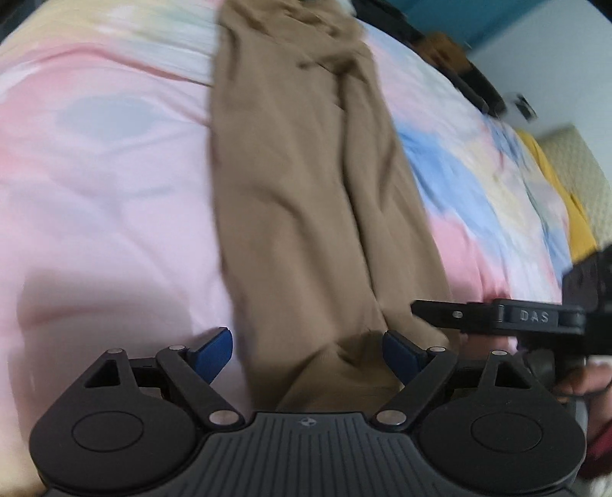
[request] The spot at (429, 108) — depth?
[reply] Approximately 54.6 centimetres
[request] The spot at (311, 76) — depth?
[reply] Approximately 30.1 centimetres
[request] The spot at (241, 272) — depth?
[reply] Approximately 18.0 centimetres
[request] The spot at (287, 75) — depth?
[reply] Approximately 27.0 centimetres
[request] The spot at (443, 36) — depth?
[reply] Approximately 121.7 centimetres
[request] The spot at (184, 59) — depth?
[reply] Approximately 22.1 centimetres
